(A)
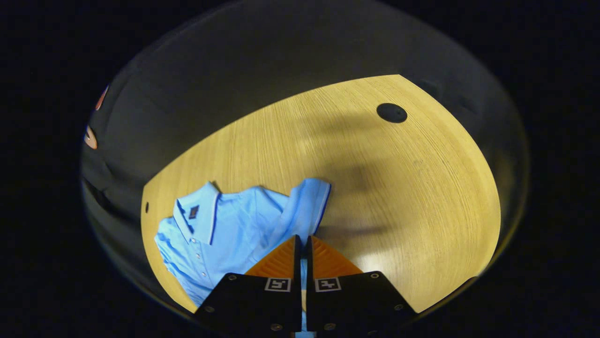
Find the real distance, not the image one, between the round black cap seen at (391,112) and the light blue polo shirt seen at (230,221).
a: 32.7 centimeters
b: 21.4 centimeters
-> a
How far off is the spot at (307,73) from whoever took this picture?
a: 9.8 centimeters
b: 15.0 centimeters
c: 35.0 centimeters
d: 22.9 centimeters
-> d
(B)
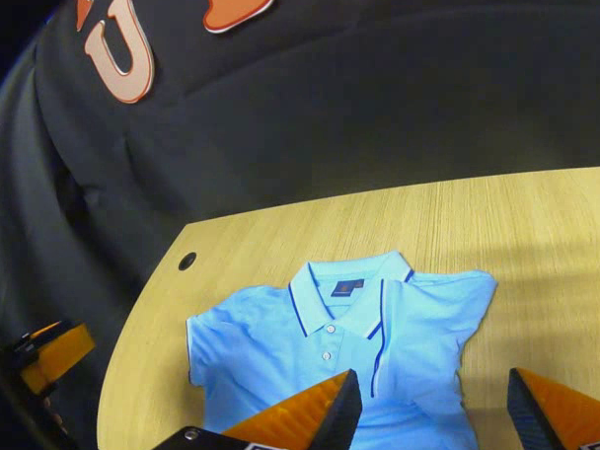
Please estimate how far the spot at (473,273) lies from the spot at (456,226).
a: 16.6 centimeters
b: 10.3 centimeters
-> b
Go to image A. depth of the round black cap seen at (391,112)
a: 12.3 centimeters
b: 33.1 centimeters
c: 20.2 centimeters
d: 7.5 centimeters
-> c
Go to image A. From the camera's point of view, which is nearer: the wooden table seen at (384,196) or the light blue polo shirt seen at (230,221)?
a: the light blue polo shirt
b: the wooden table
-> b
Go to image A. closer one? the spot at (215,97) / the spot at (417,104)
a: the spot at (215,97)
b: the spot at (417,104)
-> b
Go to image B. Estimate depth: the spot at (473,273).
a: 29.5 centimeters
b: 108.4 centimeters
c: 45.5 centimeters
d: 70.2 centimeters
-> a
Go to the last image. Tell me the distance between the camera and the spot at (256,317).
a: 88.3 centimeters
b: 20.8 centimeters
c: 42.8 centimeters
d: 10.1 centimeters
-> c
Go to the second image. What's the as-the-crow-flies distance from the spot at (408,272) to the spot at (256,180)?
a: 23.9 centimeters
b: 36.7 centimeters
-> b
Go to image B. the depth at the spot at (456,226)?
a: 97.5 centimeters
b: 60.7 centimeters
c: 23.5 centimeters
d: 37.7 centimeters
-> d
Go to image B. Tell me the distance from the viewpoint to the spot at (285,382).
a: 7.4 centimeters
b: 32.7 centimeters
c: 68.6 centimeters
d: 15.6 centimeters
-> b
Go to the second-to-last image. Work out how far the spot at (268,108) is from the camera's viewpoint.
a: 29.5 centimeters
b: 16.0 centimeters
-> a
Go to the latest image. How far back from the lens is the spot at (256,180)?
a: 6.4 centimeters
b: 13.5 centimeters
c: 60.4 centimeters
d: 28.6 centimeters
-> c
